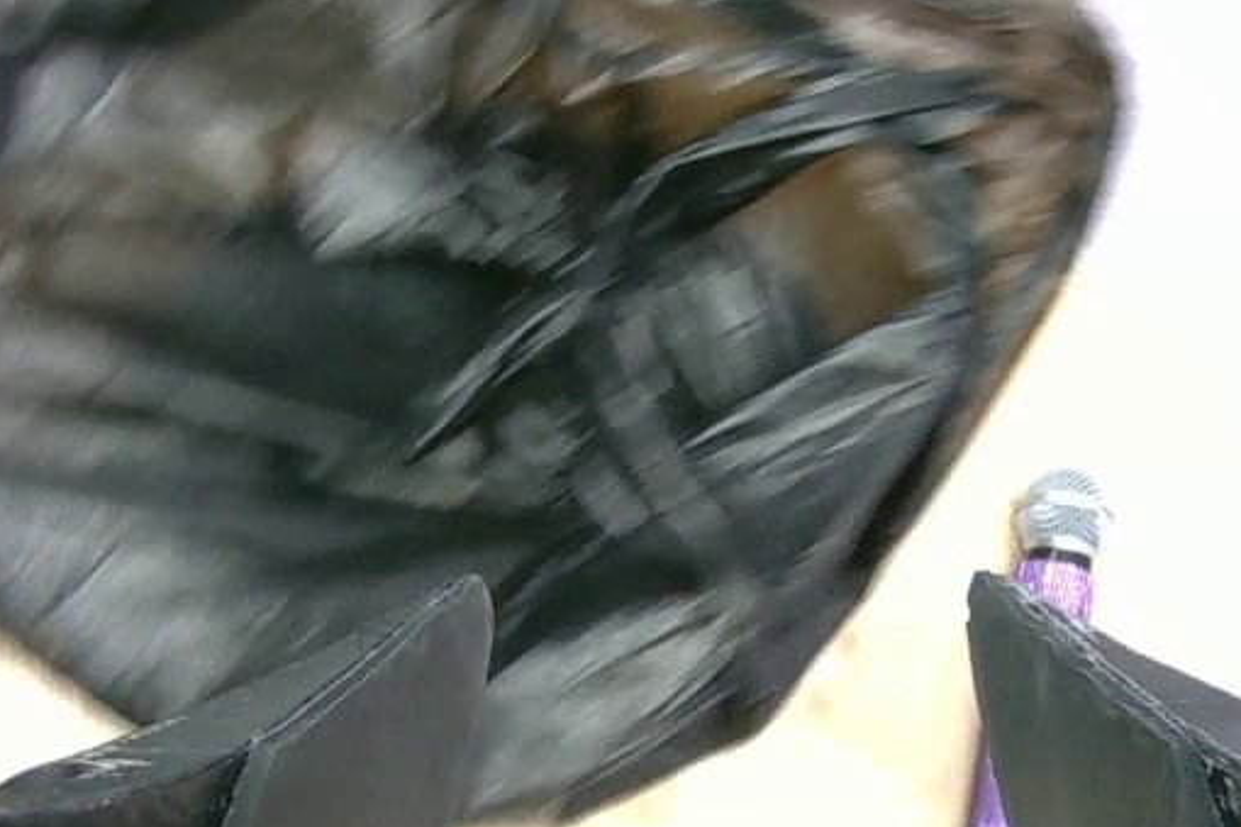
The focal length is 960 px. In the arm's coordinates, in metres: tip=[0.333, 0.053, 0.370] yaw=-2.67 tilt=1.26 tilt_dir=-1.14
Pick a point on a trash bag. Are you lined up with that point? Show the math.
Trash bag: at (583, 245)
Going straight down, the gripper lands at: (693, 670)
Offset right in the picture ~ -0.030 m
Offset up in the picture ~ 0.112 m
Picture right, in the arm's axes = (cos(yaw), sin(yaw)) = (cos(-2.67), sin(-2.67)) = (-0.891, -0.454)
Picture up, in the arm's axes = (-sin(yaw), cos(yaw)) = (0.454, -0.891)
Move = offset right * picture right + offset up * picture up = -0.030 * (-0.891, -0.454) + 0.112 * (0.454, -0.891) = (0.078, -0.086) m
New position = tip + move = (0.333, 0.053) + (0.078, -0.086) = (0.411, -0.033) m
Distance to move = sqrt(0.078**2 + (-0.086)**2) = 0.116 m
Lined up (within 0.02 m)? 0.116 >= 0.02, so no
